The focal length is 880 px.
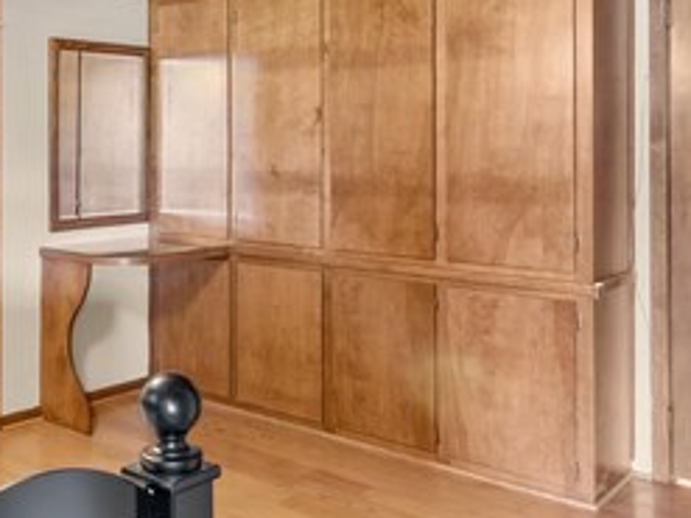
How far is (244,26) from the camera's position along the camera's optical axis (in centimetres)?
437

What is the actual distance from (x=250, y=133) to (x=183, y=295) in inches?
38.6

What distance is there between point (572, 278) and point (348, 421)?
123 centimetres

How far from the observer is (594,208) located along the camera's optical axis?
3.58 metres

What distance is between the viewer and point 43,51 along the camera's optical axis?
13.3 ft

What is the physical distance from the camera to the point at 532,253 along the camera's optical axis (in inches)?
146

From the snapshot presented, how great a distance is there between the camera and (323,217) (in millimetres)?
4216

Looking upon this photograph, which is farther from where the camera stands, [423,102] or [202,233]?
[202,233]

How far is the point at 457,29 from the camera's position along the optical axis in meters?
3.77

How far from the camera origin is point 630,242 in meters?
3.98

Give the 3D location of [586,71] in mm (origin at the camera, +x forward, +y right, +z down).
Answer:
(3515, 864, -713)

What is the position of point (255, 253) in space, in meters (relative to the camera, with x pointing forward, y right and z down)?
(4.44, -0.46, -0.03)

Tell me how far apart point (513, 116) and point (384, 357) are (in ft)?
3.90

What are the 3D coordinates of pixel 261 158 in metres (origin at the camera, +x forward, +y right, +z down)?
(4.39, -0.42, -0.50)

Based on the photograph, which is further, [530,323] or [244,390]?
[244,390]

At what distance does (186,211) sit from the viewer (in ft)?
15.4

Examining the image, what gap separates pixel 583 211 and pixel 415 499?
1264 mm

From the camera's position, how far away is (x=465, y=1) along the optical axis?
3.73 m

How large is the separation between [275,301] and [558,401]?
1347 mm

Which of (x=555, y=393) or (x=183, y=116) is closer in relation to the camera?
(x=555, y=393)

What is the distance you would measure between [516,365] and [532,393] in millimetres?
116
